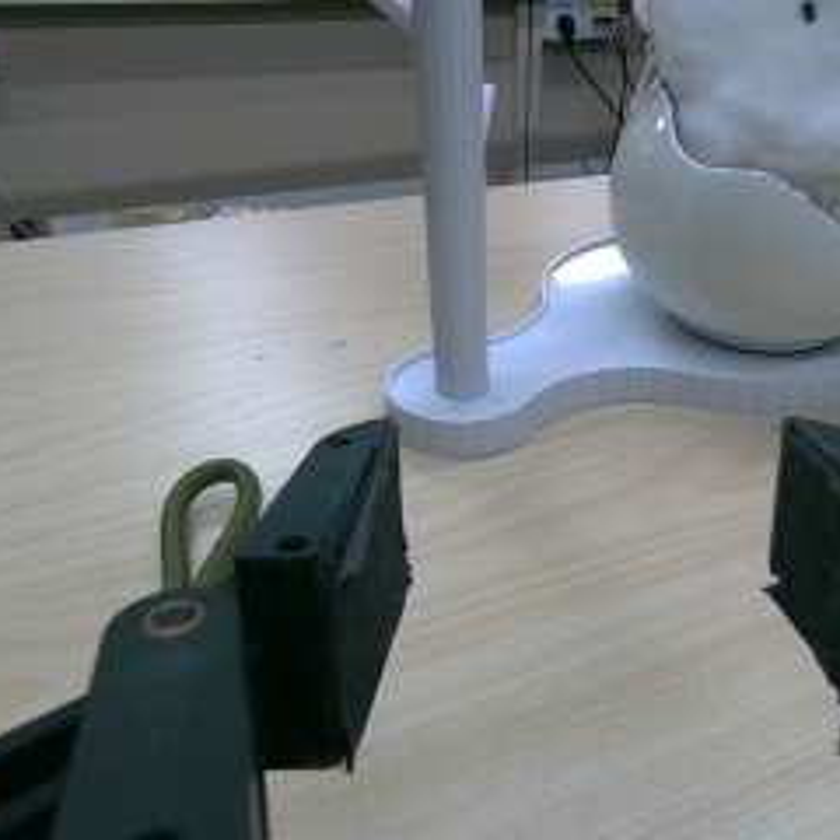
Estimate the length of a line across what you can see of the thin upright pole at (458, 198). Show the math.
Real size ≈ 1.9 cm
Opposite edges: (423, 200), (483, 197)
Size in the image = sqrt((483 - 423)^2 + (200 - 197)^2) = 60 px
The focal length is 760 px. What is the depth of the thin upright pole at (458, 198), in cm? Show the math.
Depth = focal length * real size / size in the image = 760 * 1.9 / 60 = 24.1 cm
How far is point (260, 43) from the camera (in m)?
1.388
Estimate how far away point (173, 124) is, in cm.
140.5
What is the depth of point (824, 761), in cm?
17.5
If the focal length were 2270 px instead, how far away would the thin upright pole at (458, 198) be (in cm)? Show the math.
Depth = focal length * real size / size in the image = 2270 * 1.9 / 60 = 71.9 cm
